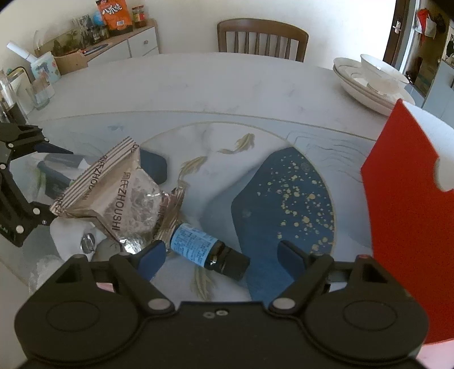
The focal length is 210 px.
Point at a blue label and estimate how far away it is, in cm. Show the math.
Position in the image: (204, 248)
Edges: (184, 257), (199, 230)
Size in pixels = √((199 - 184)² + (257 - 230)²) = 31 px
Physical size ≈ 2.4 cm
Depth = focal length × physical size / size in pixels = 210 × 2.4 / 31 = 16.3 cm
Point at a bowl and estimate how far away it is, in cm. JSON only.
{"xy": [382, 78], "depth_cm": 26.1}
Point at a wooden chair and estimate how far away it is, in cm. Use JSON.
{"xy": [263, 26], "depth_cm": 78.1}
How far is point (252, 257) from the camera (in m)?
0.169
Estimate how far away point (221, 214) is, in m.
0.194
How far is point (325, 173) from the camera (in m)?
0.222
